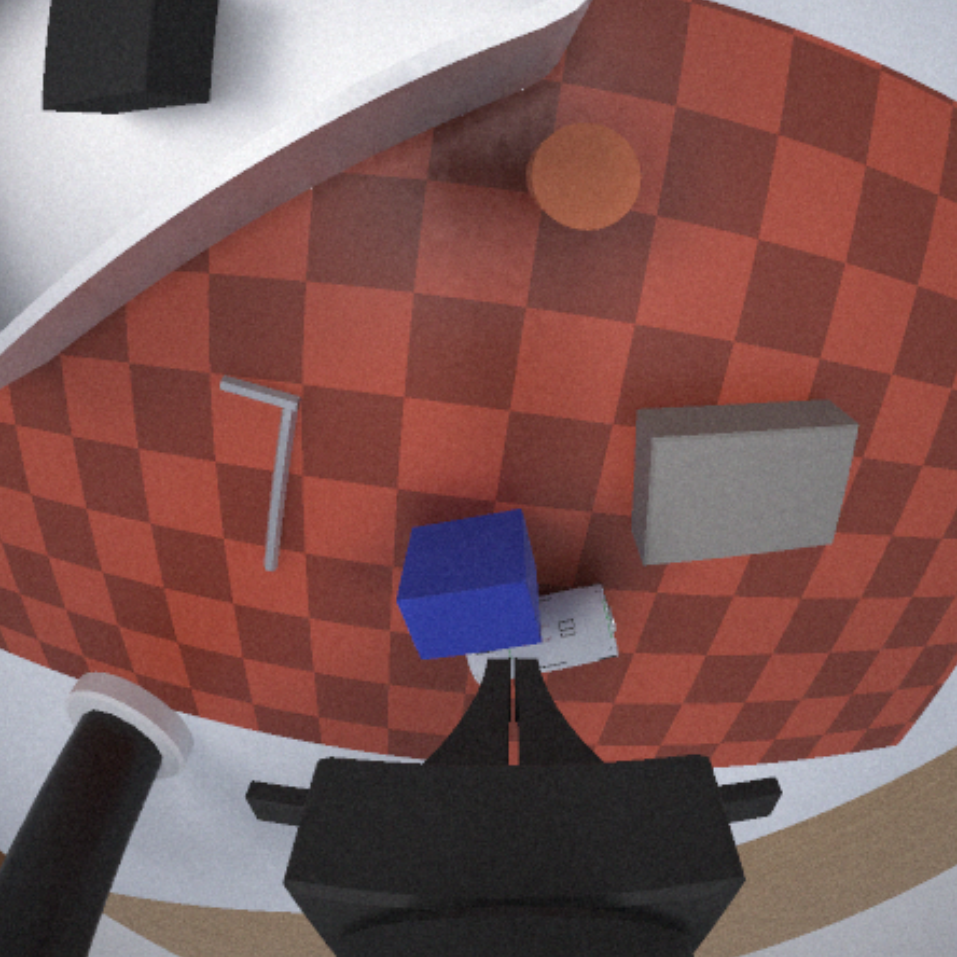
Where's the cylinder relative to you, gripper frame, all three ways?
[A] right 2.0 cm, then down 13.1 cm, then forward 4.0 cm
[B] right 2.0 cm, then up 13.1 cm, then forward 4.0 cm
B
How far does the block at (130, 39) sit from the gripper fingertips?
[A] 5.3 cm
[B] 10.6 cm
[C] 21.4 cm
[D] 2.6 cm
C
Determine the axial distance between the fingertips and the block at (470, 587).
[A] 1.9 cm
[B] 3.9 cm
B
lateral offset of the bin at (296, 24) from the gripper fingers?
[A] left 7.2 cm
[B] right 7.2 cm
A
In its own camera frame, must the tool tip rise or drop to point straight at the block at (738, 479)?
[A] down
[B] up
B
